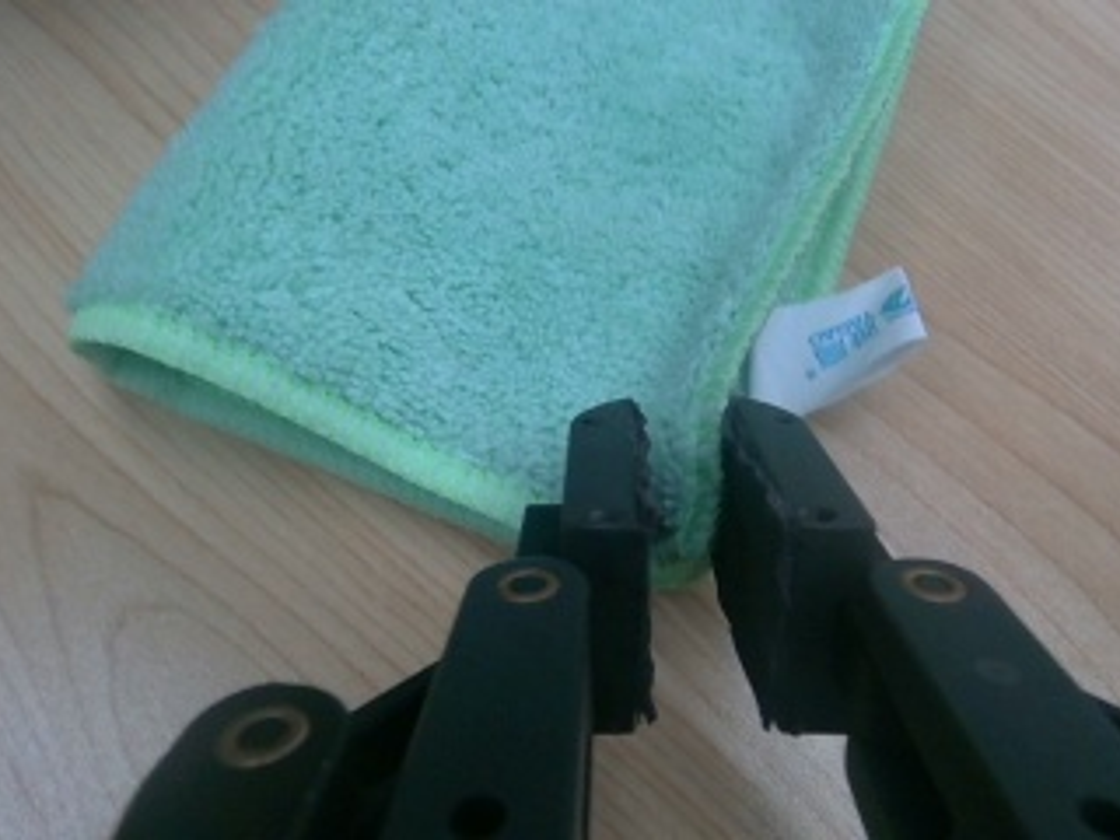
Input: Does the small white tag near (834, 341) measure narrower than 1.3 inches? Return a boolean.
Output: true
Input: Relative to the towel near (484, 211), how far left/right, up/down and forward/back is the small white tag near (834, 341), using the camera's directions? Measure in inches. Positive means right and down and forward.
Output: 2.2, 1.0, -1.0
